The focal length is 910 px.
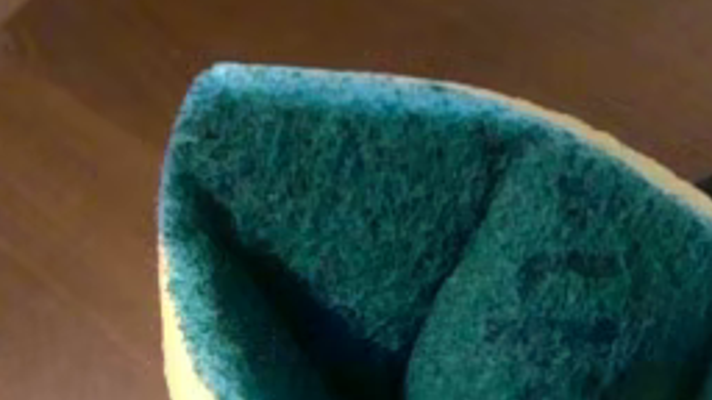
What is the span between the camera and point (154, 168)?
0.556m

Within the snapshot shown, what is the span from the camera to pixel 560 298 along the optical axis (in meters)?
0.082

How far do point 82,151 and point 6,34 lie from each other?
0.117 m

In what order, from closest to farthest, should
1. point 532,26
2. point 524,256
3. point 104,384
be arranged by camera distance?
point 524,256 < point 104,384 < point 532,26

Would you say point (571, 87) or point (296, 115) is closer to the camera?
point (296, 115)

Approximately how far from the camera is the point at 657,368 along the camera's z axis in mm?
82

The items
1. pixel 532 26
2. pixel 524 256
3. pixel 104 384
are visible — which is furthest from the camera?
pixel 532 26

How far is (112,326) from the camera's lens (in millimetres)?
510

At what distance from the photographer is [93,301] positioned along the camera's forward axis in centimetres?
52.0

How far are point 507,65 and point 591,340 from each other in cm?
47.6

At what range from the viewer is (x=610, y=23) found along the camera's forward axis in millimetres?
542

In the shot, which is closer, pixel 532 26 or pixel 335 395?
pixel 335 395

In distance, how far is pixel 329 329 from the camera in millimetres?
88

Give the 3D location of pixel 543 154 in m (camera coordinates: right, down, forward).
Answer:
(0.018, -0.004, 0.085)

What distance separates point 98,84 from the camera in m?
0.596

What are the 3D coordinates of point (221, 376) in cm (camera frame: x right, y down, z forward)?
(-1.2, 1.6, 8.4)

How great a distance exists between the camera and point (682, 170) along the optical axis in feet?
1.587

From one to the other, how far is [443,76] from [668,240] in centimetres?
47.0

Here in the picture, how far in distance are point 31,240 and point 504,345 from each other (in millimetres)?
508

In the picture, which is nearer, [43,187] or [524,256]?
[524,256]

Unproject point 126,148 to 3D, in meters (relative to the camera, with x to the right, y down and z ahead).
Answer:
(-0.136, -0.030, 0.567)

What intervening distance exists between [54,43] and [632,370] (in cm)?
59.2
